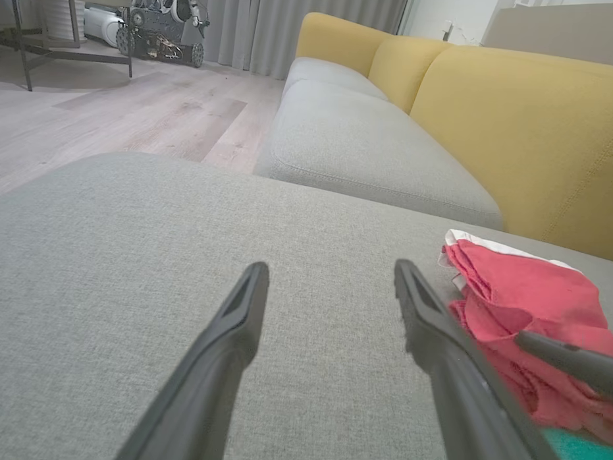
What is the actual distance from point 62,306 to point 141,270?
54 millimetres

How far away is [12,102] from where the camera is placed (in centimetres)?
142.2

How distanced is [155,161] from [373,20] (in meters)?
3.545

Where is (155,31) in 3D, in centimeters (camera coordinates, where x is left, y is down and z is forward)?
(124.6, -164.7, 276.5)

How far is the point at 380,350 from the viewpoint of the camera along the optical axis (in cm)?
23.1

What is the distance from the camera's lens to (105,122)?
57.24 inches

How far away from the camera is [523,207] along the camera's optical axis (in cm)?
69.7

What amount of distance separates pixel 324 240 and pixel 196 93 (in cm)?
221.4

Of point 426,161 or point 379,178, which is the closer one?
point 379,178

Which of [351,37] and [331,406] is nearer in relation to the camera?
[331,406]

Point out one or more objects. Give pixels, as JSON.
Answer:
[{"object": "garment", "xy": [526, 302]}]

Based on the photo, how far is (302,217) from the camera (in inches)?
14.82

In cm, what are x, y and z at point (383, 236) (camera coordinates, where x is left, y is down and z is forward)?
(-9.0, 0.8, 37.1)

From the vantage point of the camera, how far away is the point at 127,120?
1515 mm

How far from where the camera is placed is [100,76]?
80.25 inches

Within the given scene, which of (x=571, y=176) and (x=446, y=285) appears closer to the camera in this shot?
(x=446, y=285)

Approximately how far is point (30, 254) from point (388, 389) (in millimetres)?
285

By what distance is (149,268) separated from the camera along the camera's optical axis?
10.22 inches
